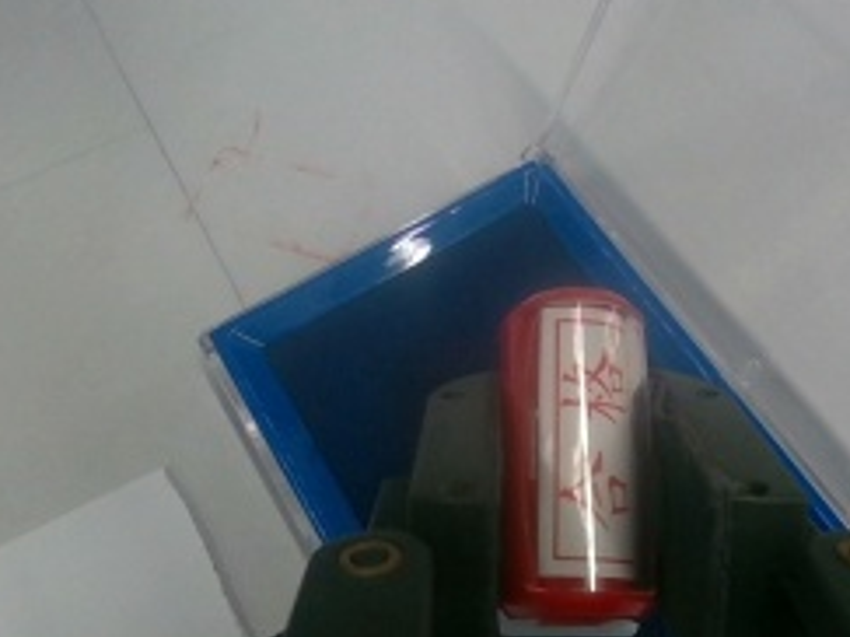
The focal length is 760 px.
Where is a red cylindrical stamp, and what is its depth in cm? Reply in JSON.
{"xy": [575, 404], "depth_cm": 9.3}
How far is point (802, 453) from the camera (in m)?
0.162
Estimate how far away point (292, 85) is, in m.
0.200
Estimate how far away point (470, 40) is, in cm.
20.6
